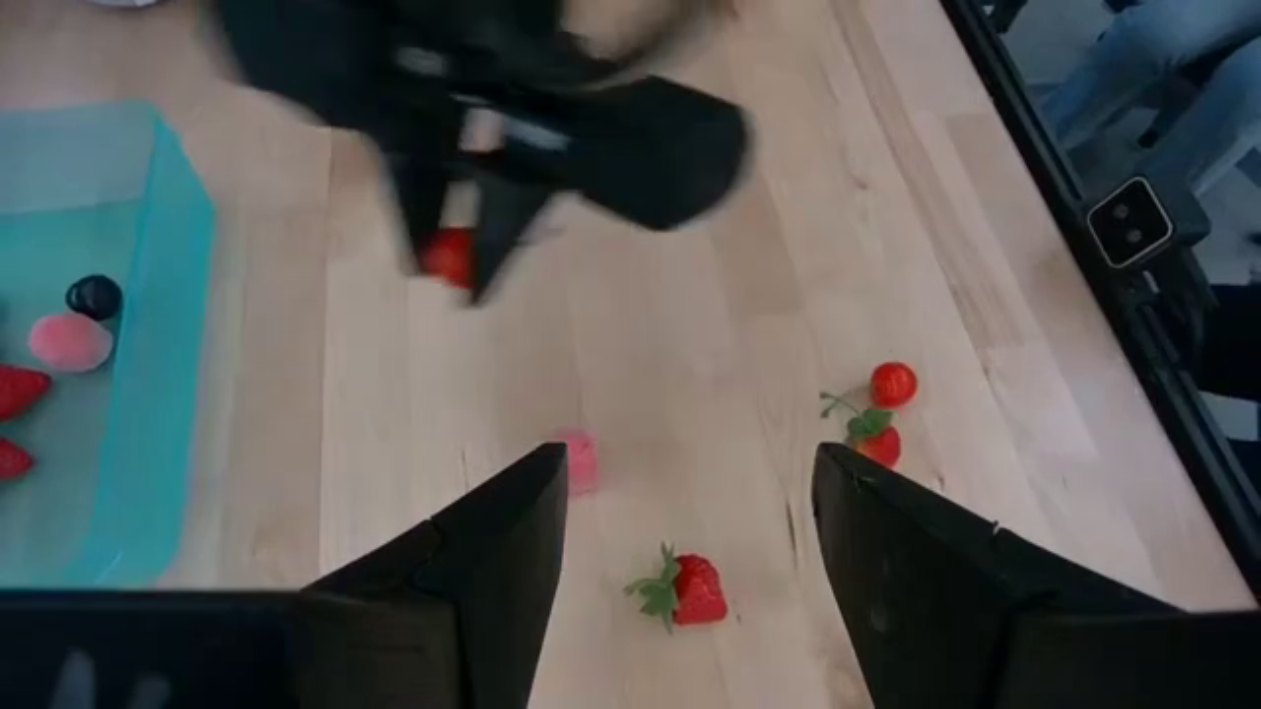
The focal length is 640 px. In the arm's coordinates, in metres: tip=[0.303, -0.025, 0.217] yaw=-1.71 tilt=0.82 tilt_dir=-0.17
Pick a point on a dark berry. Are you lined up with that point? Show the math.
Dark berry: at (93, 298)
Spot straight below the gripper: (644, 608)
Gap right in the picture ≈ -0.305 m
Gap up in the picture ≈ 0.157 m
Picture right, in the arm's axes = (cos(yaw), sin(yaw)) = (cos(-1.71), sin(-1.71)) = (-0.139, -0.990)
Picture up, in the arm's axes = (-sin(yaw), cos(yaw)) = (0.990, -0.139)
Move = gap right × picture right + gap up × picture up = -0.305 × (-0.139, -0.990) + 0.157 × (0.990, -0.139) = (0.198, 0.280) m
New position = tip + move = (0.303, -0.025) + (0.198, 0.280) = (0.501, 0.255) m
Distance to move = √(0.198² + 0.280²) = 0.343 m
Lined up (within 0.02 m)? 0.343 ≥ 0.02, so no
